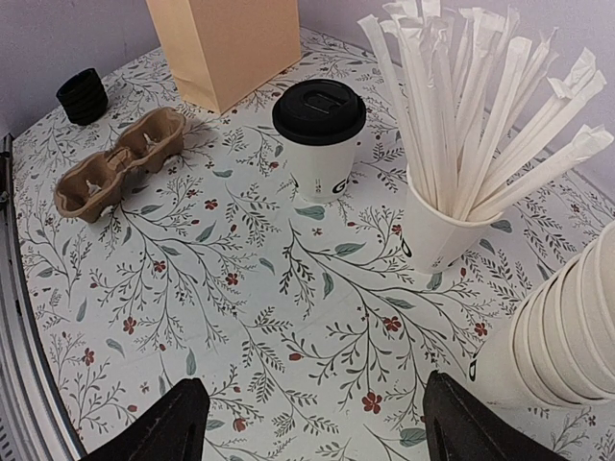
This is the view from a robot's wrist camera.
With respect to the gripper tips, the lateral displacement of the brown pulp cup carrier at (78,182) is 32.4 centimetres left.
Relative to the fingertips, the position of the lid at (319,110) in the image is higher.
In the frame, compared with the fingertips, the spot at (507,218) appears higher.
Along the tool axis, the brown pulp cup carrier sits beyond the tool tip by 31.0 centimetres.
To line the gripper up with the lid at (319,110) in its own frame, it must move 6.3 centimetres up.
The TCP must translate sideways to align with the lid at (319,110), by 0.9 centimetres right.
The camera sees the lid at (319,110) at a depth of 27.7 centimetres.
